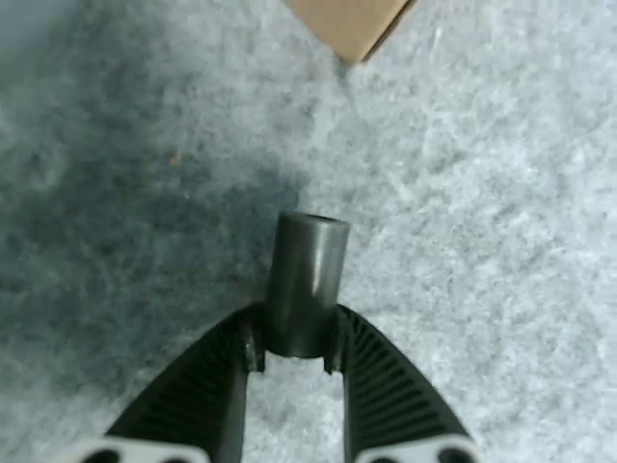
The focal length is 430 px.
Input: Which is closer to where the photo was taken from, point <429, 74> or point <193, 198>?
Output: point <193, 198>
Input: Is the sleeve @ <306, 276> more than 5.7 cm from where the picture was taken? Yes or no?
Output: yes
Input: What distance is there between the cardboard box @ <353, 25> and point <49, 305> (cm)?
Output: 11.6 cm
